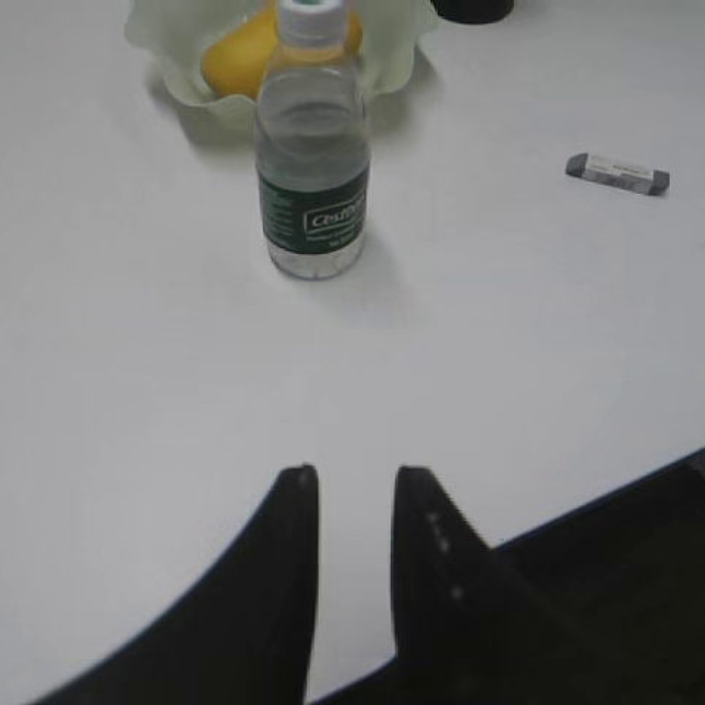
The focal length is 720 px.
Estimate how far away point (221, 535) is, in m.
0.344
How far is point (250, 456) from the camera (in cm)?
36.8
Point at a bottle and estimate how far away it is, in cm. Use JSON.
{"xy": [312, 128], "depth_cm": 34.4}
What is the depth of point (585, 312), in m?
0.428
